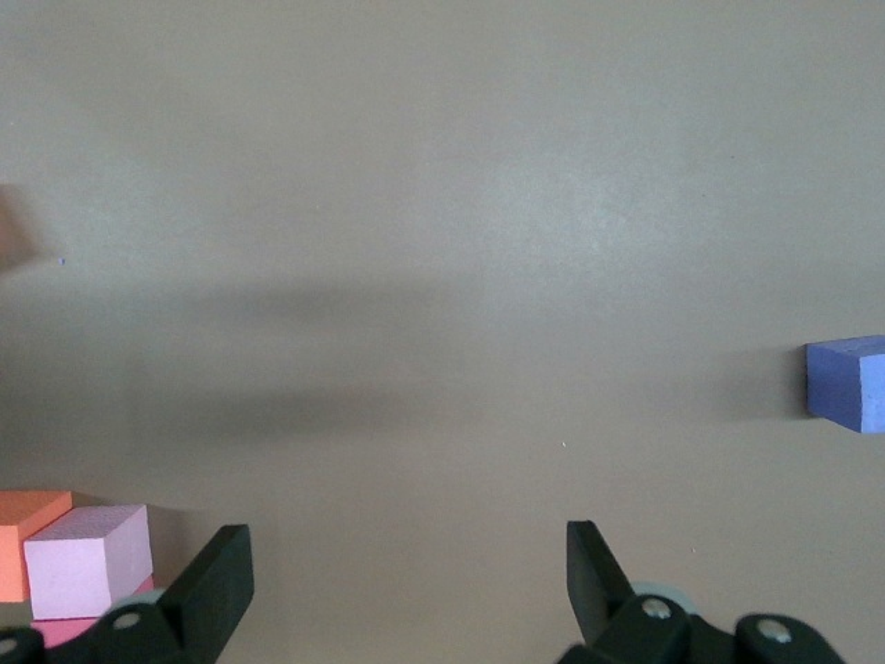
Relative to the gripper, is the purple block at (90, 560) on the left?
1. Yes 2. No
1. Yes
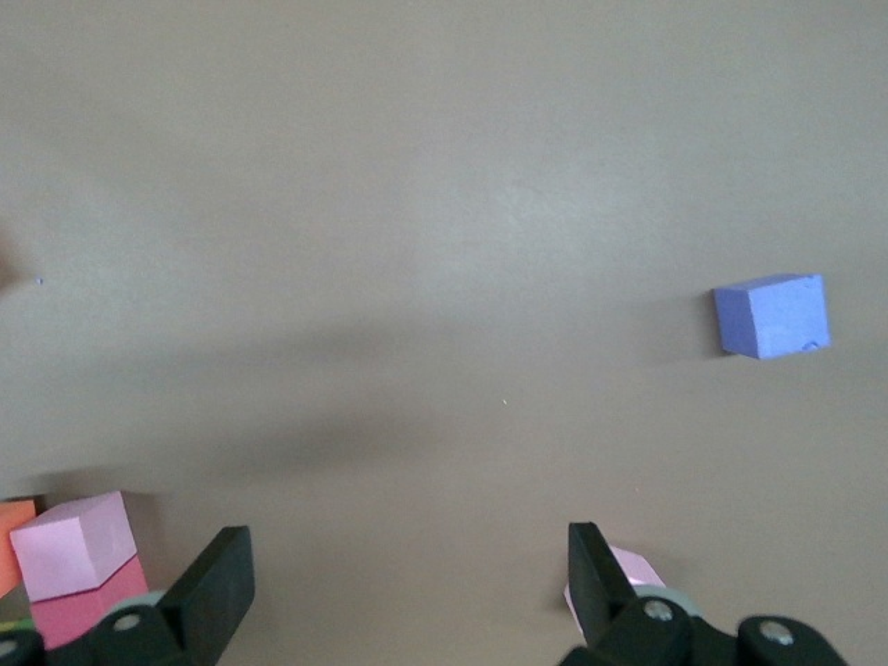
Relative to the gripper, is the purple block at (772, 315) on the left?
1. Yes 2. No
2. No
